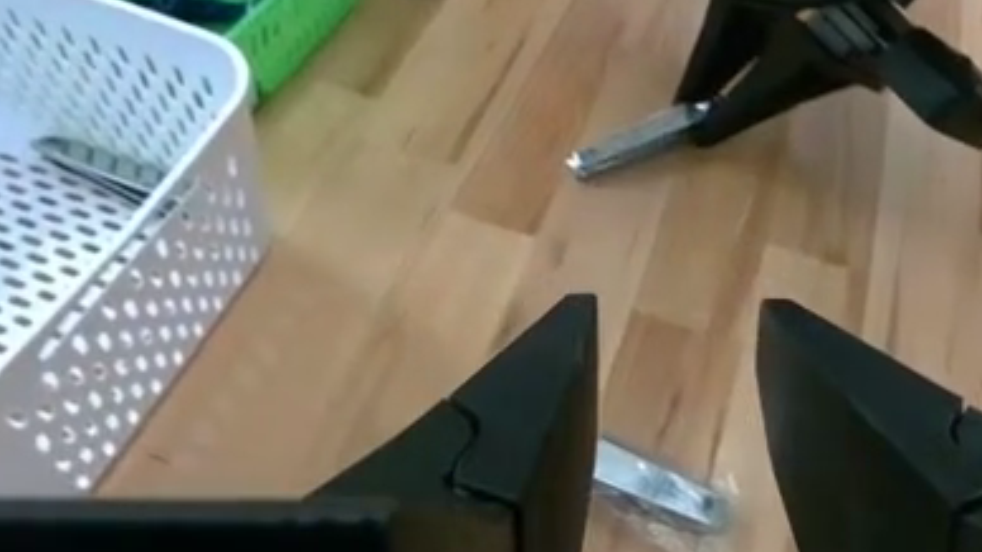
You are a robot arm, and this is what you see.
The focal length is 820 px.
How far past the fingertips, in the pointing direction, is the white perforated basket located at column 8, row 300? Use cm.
~15.7 cm.

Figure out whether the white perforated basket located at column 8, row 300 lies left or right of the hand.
Left.

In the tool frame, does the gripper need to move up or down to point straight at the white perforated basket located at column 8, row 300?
Down.

